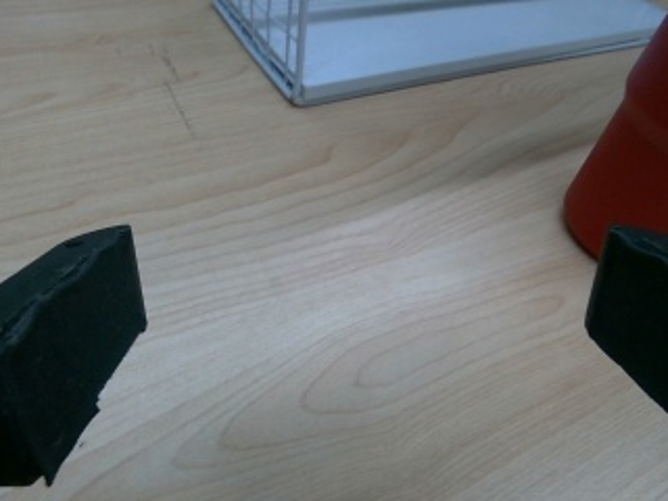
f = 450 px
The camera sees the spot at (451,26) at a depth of 34.6 centimeters.
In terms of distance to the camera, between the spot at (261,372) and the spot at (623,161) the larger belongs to the spot at (623,161).
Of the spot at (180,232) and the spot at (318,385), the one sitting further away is the spot at (180,232).
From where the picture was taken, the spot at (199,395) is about 16.3 centimeters away.
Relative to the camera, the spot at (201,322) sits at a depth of 18.0 centimeters.
